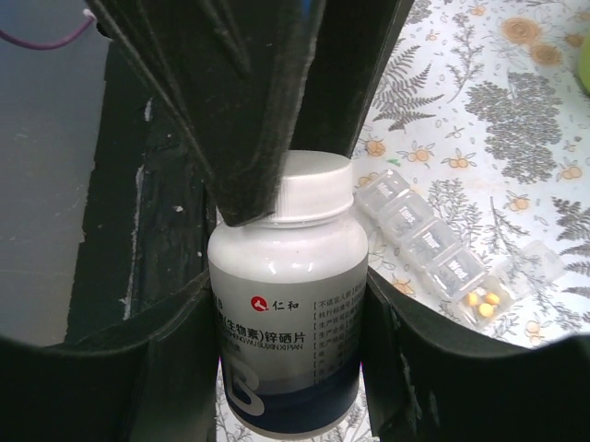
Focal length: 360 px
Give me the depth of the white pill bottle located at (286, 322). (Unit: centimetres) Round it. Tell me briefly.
Around 10 cm.

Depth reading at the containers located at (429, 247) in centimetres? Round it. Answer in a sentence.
That's 28 cm.

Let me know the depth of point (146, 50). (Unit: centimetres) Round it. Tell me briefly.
Roughly 8 cm.

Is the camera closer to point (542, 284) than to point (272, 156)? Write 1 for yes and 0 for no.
0

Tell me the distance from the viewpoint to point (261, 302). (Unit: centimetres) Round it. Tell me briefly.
Around 10 cm.

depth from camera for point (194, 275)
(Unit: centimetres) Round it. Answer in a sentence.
It's about 32 cm away.

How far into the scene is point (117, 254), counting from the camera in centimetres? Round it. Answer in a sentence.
It's about 33 cm away.

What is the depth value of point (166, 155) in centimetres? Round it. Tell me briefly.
About 37 cm.

